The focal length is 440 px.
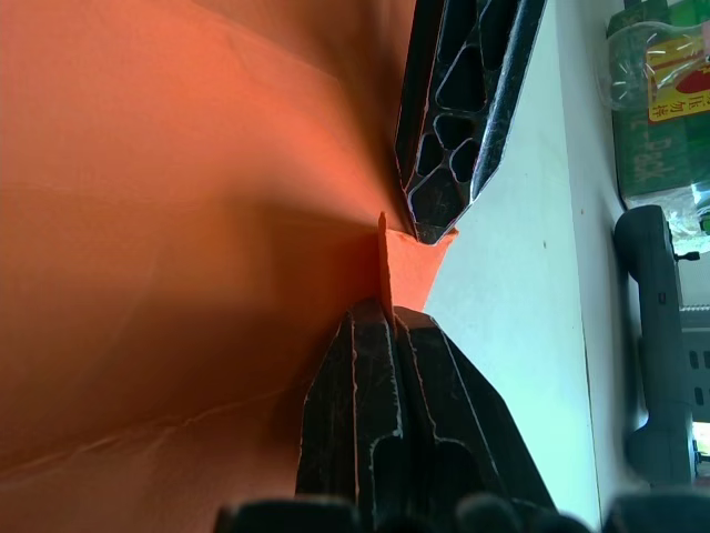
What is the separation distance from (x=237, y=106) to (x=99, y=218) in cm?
3.7

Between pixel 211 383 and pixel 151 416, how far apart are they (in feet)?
0.035

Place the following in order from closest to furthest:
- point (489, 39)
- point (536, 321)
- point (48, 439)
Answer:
point (48, 439) < point (489, 39) < point (536, 321)

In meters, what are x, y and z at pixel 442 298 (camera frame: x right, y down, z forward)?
(0.025, 0.010, 0.125)

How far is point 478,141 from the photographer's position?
95 millimetres

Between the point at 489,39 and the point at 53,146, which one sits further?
the point at 489,39

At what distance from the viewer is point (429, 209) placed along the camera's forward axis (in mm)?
115

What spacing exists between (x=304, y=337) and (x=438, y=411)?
3.8cm

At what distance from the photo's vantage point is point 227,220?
0.083 m

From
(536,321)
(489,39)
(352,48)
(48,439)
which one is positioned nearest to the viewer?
(48,439)

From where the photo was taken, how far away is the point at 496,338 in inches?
5.97

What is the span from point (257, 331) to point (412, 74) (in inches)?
2.65

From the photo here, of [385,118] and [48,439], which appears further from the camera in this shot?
[385,118]

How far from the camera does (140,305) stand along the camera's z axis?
0.070 m

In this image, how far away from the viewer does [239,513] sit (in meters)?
0.044

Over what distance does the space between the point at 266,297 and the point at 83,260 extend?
3.2 centimetres

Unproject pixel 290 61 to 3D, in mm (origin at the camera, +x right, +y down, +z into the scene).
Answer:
(-15, -47, 100)

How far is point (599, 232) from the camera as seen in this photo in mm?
291

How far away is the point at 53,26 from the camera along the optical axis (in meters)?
0.066

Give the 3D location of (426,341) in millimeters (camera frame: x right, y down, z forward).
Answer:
(12, 13, 72)

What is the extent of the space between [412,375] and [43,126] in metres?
0.067

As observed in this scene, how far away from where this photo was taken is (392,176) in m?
0.121

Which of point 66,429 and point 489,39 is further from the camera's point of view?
point 489,39
